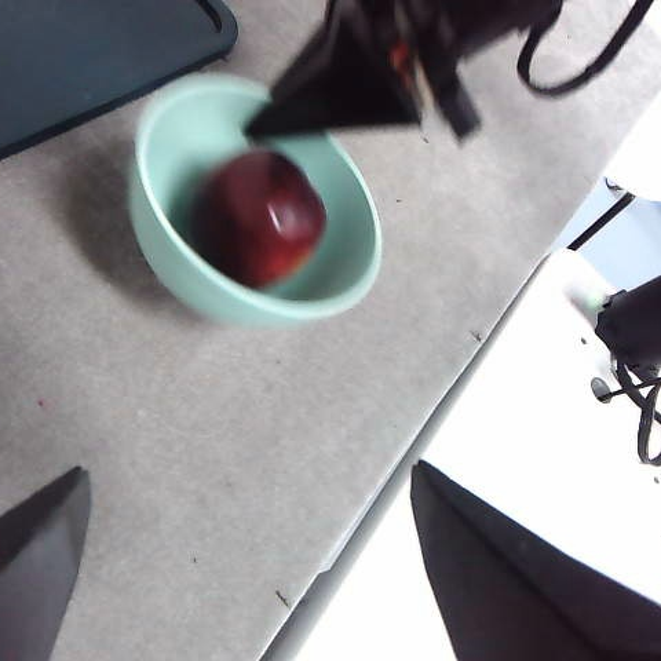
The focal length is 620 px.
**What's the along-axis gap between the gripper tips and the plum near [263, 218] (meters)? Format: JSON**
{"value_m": 0.181}

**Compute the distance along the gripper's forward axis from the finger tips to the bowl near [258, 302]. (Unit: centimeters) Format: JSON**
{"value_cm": 15.3}

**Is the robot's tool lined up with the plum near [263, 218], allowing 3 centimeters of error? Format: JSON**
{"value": true}

